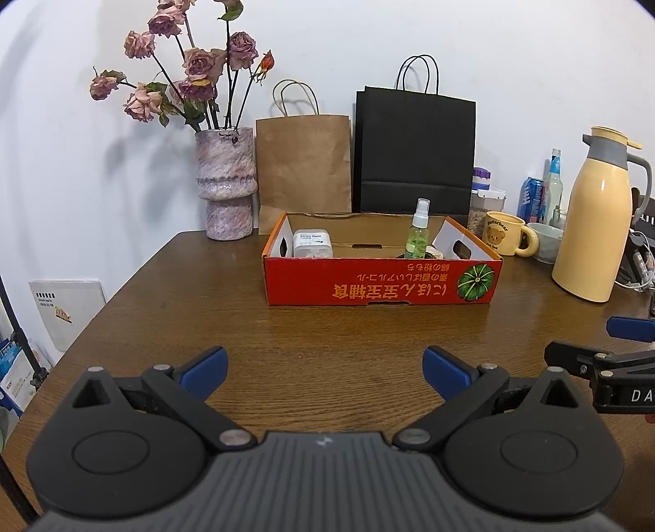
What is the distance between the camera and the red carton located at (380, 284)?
Its depth is about 15.3 inches.
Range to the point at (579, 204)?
15.2 inches, roughly.
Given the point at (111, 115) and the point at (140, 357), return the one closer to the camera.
It's the point at (140, 357).
